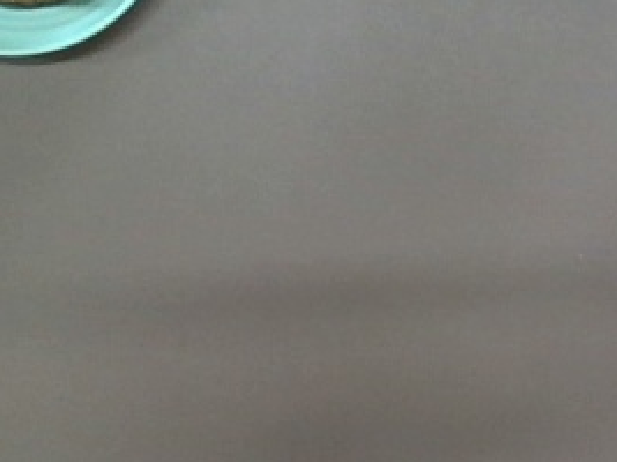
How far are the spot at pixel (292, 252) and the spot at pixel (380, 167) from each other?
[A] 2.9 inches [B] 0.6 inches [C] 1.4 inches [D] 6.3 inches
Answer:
A
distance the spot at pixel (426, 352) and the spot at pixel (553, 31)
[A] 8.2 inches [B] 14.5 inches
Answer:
A
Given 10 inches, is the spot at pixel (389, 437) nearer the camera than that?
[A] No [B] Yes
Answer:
A
